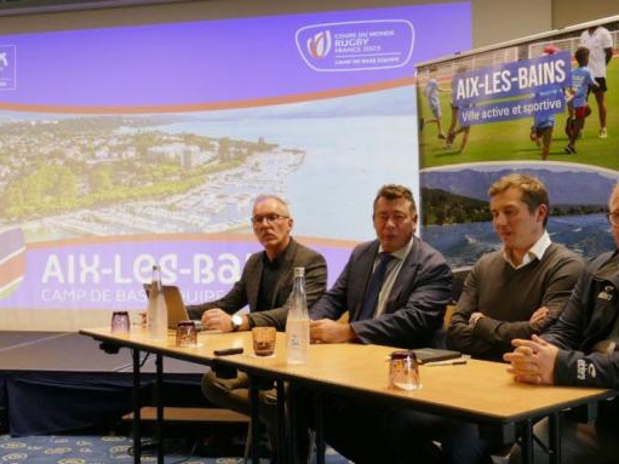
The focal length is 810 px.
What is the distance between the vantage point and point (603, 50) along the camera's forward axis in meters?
3.30

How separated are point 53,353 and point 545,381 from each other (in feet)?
12.2

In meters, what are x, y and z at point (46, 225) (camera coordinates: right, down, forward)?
(-1.97, -0.05, 6.09)

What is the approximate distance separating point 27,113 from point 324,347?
429 centimetres

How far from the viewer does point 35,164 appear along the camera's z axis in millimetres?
6133

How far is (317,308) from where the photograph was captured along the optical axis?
3301mm

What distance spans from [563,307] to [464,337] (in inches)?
14.0

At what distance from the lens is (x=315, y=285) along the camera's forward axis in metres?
3.47

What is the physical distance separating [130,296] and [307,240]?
1380mm

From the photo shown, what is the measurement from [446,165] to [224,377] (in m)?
1.91

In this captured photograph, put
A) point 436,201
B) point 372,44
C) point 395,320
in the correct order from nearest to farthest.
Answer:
point 395,320
point 436,201
point 372,44

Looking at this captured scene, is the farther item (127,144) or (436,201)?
(127,144)

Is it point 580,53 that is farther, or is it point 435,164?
point 435,164

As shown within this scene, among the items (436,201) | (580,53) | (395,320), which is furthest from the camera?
(436,201)

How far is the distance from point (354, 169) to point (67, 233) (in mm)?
2208

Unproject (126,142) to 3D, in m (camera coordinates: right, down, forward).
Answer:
(-1.34, -0.66, 5.97)

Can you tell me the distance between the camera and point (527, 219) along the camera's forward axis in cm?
269

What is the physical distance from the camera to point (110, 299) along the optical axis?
19.5ft

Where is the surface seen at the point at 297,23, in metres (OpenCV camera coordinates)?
(-0.08, -1.45, 5.65)

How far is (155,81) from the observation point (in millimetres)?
5904

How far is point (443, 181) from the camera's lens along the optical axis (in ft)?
13.0

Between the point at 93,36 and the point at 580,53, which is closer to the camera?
the point at 580,53

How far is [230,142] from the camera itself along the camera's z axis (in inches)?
228
